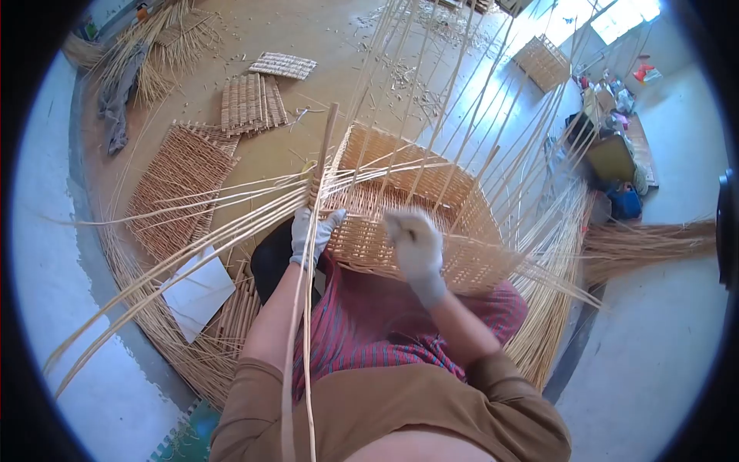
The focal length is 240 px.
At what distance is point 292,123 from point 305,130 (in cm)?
7.2

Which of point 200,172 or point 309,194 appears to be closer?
point 309,194

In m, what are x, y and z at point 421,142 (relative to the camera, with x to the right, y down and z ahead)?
(0.214, -0.400, 1.031)

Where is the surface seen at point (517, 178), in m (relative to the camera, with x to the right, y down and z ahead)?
(0.866, -0.308, 1.233)

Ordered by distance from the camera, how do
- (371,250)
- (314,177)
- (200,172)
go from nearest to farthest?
(314,177) → (371,250) → (200,172)

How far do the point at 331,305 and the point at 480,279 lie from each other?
42.9 cm

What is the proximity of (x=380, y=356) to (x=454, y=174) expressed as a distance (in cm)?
77.7

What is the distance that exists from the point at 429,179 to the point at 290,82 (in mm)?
865

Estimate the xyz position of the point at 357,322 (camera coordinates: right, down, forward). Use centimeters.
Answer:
(-4.8, 25.0, 59.8)

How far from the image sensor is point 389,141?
2.783 ft

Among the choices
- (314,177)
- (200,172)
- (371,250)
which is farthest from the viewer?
(200,172)

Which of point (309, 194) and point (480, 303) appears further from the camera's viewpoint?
point (480, 303)

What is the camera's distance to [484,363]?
0.32m

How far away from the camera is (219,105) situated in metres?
0.88

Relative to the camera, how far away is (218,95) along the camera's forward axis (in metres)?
0.88

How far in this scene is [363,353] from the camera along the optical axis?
463 millimetres

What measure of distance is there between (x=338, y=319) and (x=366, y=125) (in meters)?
0.66

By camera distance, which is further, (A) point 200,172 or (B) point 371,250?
(A) point 200,172

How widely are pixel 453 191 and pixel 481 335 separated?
0.77m

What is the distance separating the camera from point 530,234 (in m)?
1.15

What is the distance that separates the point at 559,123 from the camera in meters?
1.63

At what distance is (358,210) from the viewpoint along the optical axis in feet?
2.56

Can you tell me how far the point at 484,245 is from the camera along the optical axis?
557mm
